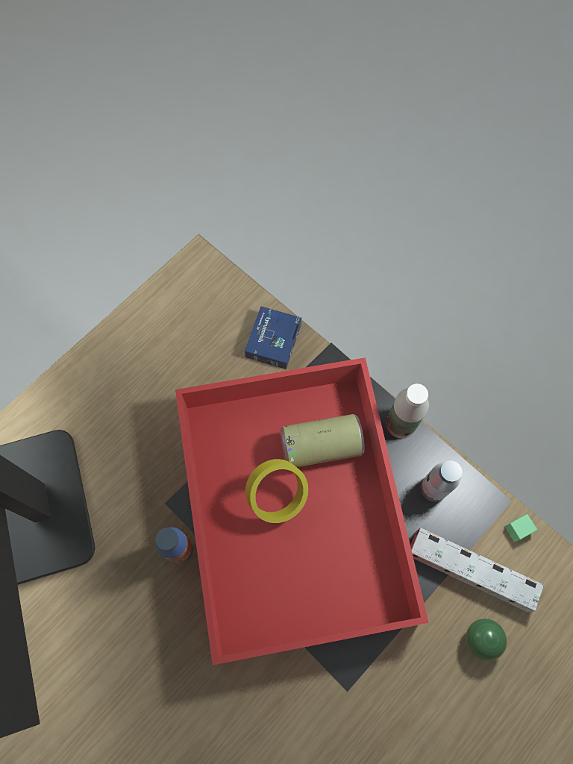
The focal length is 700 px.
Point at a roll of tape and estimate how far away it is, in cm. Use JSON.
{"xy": [294, 503], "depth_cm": 106.3}
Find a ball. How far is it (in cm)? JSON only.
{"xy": [486, 639], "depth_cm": 97.1}
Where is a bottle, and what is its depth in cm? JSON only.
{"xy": [441, 480], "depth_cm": 100.2}
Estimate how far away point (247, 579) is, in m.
1.048
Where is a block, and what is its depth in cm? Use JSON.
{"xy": [521, 527], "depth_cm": 105.0}
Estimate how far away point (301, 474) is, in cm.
104.3
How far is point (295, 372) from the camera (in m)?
1.085
